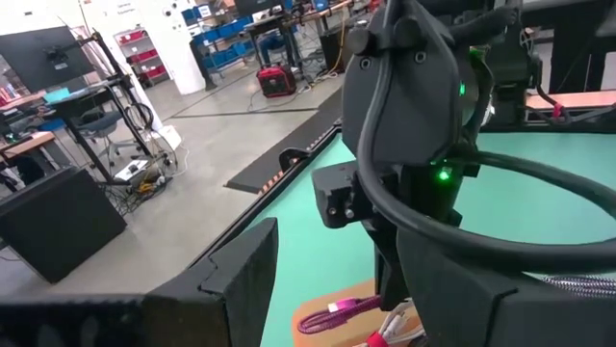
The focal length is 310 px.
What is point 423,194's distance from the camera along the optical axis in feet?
0.600

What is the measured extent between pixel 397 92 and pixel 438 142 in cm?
3.3

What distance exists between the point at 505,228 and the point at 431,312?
471 mm

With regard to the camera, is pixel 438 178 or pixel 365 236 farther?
pixel 365 236

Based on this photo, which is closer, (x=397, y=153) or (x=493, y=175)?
(x=397, y=153)

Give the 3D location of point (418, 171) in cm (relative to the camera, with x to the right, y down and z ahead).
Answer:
(6.0, -0.3, 17.5)

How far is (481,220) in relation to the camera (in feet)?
1.612

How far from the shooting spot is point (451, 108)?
0.152m

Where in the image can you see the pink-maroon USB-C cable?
(331, 315)

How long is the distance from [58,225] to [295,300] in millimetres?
2499

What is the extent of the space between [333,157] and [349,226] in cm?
26.7

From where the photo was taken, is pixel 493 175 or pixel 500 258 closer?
pixel 500 258

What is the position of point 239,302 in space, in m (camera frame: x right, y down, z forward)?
(-0.015, 0.026, 0.065)

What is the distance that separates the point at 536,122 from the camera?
0.655 meters

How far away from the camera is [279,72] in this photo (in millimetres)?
4603

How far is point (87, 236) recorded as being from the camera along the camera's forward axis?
2.352 metres

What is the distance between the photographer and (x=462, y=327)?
6.9 centimetres

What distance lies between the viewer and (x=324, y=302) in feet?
1.123
